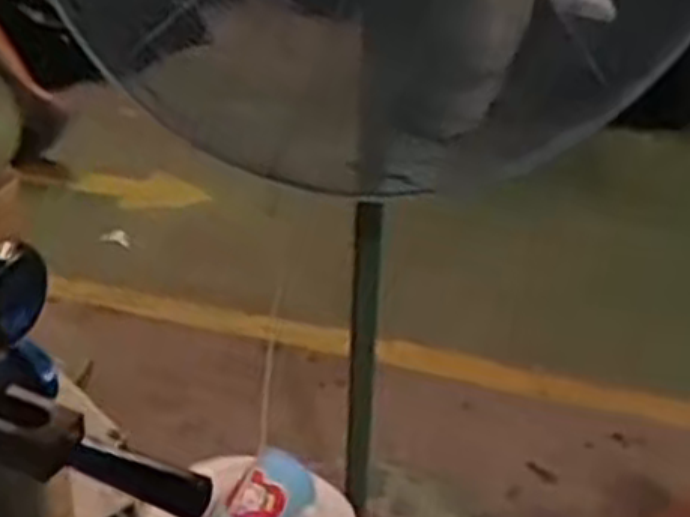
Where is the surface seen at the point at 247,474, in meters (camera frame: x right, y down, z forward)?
(-0.123, 0.273, 1.348)

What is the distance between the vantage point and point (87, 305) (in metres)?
2.479

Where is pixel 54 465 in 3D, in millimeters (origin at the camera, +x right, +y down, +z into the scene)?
(-164, 117, 594)

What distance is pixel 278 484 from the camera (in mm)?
1359

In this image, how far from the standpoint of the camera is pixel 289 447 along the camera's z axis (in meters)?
2.325

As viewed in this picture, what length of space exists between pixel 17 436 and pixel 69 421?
1.24 inches

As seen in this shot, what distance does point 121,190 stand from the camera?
280.8 cm

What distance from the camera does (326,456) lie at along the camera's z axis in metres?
2.327

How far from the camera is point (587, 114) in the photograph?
50.04 inches

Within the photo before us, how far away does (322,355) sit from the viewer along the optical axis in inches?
98.36

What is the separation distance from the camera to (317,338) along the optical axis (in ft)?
8.162

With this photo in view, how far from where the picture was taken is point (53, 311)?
2.464m

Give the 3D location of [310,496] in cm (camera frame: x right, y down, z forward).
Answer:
(-4.5, 31.2, 139.9)
